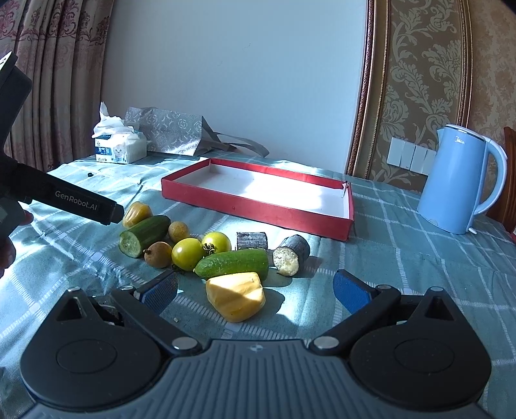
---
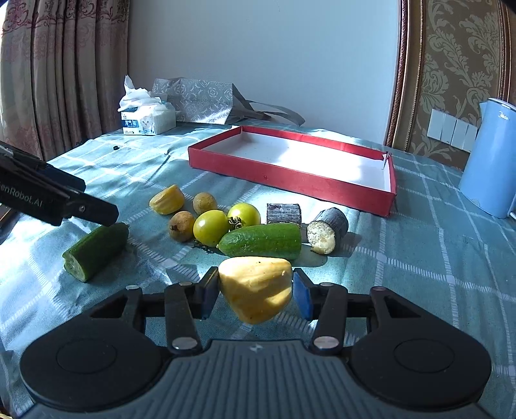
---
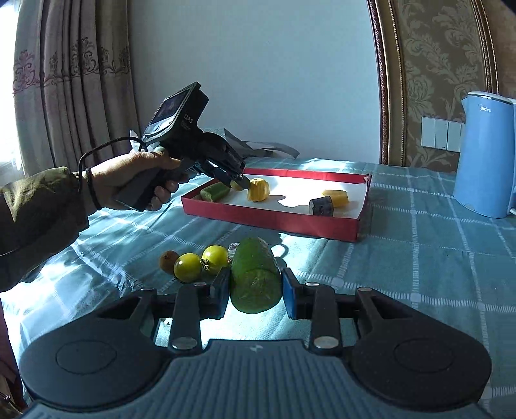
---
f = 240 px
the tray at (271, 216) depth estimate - 348 millimetres
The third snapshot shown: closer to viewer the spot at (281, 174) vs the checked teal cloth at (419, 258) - the checked teal cloth at (419, 258)
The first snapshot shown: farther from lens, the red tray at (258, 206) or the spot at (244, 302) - the red tray at (258, 206)
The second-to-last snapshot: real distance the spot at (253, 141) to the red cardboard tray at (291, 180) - 213 millimetres
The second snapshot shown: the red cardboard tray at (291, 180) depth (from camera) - 313 millimetres
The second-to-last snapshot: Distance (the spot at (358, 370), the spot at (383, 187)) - 365 millimetres
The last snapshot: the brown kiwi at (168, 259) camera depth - 284 millimetres
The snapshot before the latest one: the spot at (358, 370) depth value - 43 millimetres
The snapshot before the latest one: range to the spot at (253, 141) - 490 millimetres
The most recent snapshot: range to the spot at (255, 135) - 933 millimetres
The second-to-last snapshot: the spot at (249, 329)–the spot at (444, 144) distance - 758 millimetres
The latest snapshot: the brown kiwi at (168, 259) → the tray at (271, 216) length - 155 millimetres
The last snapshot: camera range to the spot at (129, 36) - 994 millimetres
